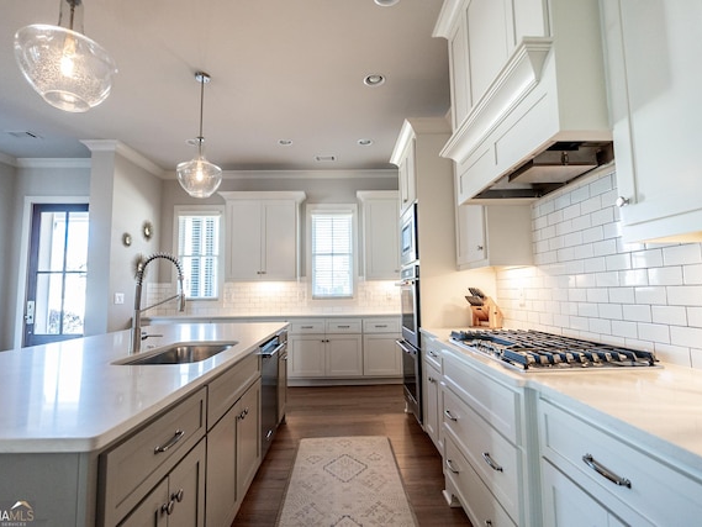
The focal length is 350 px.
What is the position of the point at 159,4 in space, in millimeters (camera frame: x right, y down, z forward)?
(-1171, -1585, 2135)

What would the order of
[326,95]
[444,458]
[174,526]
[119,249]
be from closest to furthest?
1. [174,526]
2. [444,458]
3. [326,95]
4. [119,249]

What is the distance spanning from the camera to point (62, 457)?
749 millimetres

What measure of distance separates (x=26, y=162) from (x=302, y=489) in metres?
5.44

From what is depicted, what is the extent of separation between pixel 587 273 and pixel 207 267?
460 centimetres

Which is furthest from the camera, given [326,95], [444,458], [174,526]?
[326,95]

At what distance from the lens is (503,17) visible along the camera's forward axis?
4.86 ft

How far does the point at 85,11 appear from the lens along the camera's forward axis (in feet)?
7.19

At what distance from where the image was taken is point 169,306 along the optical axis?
5.02 meters

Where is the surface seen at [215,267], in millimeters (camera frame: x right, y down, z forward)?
(-1957, 53, 5026)

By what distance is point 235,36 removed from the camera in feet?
7.90

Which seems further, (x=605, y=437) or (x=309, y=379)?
(x=309, y=379)

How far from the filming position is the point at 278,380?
9.34 feet

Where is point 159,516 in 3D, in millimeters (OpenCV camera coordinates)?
(-556, 736, 1014)

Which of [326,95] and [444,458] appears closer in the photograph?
[444,458]

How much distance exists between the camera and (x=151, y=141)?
4.10 m

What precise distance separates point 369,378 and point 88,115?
4200 mm

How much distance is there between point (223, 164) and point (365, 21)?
3.17m

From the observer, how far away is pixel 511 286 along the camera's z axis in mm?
2559

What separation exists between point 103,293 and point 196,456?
3.51 metres

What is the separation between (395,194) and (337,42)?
247 cm

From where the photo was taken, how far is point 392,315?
444 cm
